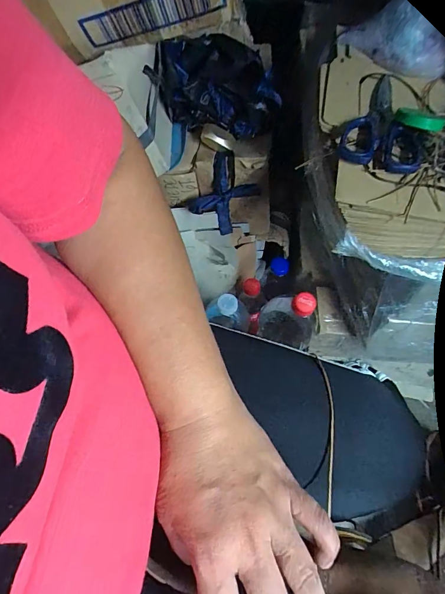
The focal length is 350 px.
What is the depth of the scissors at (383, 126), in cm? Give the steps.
Opposite edges: (384, 74), (384, 171)
Real size across the view ≈ 11.0 cm
Apparent size = 171 − 74 = 97 px
Depth = focal length × real size ÷ apparent size = 350 × 11.0 ÷ 97 = 39.7 cm
